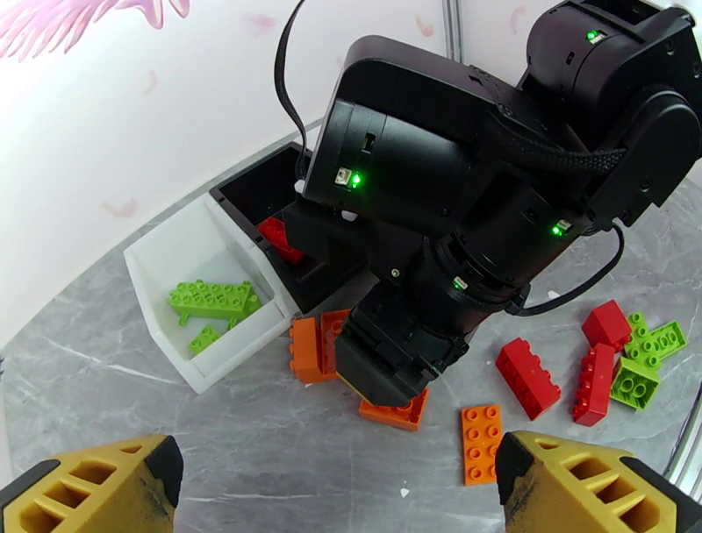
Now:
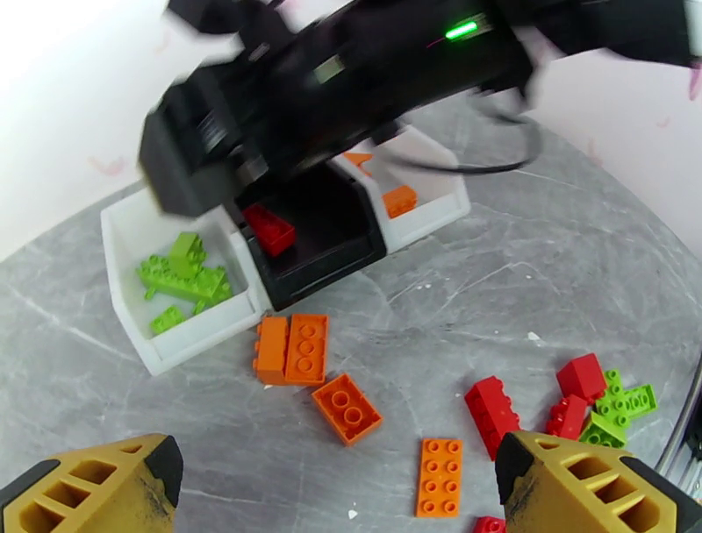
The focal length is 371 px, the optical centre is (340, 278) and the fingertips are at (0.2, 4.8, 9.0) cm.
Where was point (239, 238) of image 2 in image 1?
[257, 252]
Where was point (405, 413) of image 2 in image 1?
[441, 388]
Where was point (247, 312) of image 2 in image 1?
[277, 319]
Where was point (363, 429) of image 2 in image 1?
[404, 409]
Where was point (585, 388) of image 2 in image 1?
[611, 336]
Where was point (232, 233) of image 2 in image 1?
[250, 248]
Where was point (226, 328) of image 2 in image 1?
[260, 337]
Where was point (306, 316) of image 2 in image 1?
[334, 313]
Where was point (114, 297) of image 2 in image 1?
[150, 326]
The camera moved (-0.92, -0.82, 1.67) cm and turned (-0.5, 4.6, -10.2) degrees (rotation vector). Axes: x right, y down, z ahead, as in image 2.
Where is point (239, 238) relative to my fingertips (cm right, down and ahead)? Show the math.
Same point in image 1: (257, 252)
Lens distortion: small
With the camera's turn undone = (257, 252) rotated by (0.5, -4.6, 10.2) degrees = (232, 231)
Shift in x = 232 - 239 = -7 px, too small to triangulate
Depth by eye ~ 29.2 cm
Right of the camera ~ -8.2 cm
Down from the camera ~ -3.2 cm
Offset = (right, down, depth) - fingertips = (-8.2, -3.2, 29.2) - (0.2, 4.8, 9.0) = (-8.4, -8.0, 20.2) cm
Would the fingertips close on that exact spot? no
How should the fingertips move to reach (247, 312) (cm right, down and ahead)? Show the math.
Same point in image 1: (277, 319)
Lens distortion: small, but there's too little parallax to triangulate reliably
Depth by eye ~ 29.9 cm
Right of the camera ~ -7.7 cm
Down from the camera ~ 2.9 cm
Offset = (right, down, depth) - fingertips = (-7.7, 2.9, 29.9) - (0.2, 4.8, 9.0) = (-7.9, -1.9, 20.9) cm
Would the fingertips close on that exact spot? no
